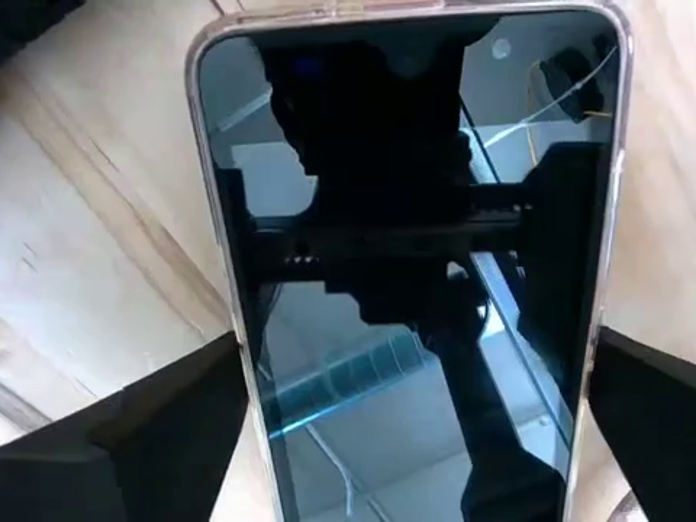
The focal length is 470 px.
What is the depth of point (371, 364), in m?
0.095
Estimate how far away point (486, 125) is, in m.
0.078
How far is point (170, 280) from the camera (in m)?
0.096
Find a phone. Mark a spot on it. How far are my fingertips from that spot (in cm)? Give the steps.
Where the fingertips would meet: pixel (413, 343), depth ≈ 10.9 cm
Phone: pixel (409, 128), depth ≈ 7.8 cm
Ahead = object depth - fingertip depth = 7.8 - 10.9 = -3.1 cm
Right of the fingertips ≈ -0.4 cm
Down from the fingertips ≈ -4.1 cm
Straight-line distance = √(ahead² + right² + down²) = √((-3.1)² + (-0.4)² + (-4.1)²) = 5.2 cm
